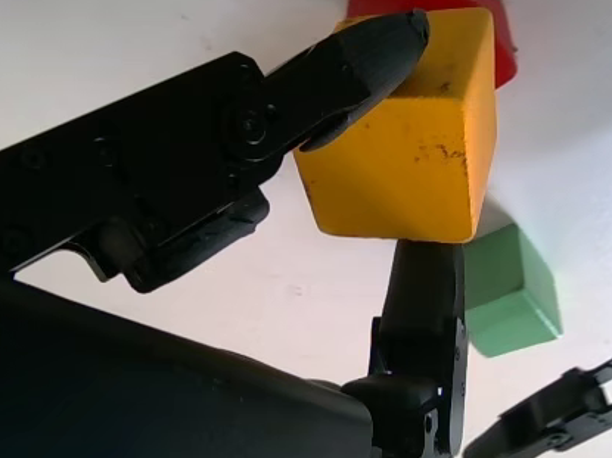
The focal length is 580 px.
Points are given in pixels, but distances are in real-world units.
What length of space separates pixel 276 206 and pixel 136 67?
103 mm

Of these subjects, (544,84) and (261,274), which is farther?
(261,274)

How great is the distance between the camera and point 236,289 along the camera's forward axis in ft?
1.263

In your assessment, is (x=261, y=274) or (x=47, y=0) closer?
(x=47, y=0)

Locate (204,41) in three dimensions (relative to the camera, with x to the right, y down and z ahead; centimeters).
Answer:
(-4.6, -8.5, 26.9)

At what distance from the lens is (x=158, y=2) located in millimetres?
260

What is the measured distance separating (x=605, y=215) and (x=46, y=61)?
293 millimetres

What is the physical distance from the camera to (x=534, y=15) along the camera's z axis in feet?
0.775

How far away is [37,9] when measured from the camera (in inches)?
10.69

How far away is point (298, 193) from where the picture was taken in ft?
1.053

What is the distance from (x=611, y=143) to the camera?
0.269 m

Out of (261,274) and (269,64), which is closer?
(269,64)

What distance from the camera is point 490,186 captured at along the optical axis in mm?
299

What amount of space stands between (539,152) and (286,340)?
0.724 feet

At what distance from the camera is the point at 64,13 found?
0.271 metres

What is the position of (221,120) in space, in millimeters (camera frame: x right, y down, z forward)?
(-13, -17, 92)

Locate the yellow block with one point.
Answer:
(407, 150)

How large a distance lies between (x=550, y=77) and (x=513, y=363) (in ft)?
0.727
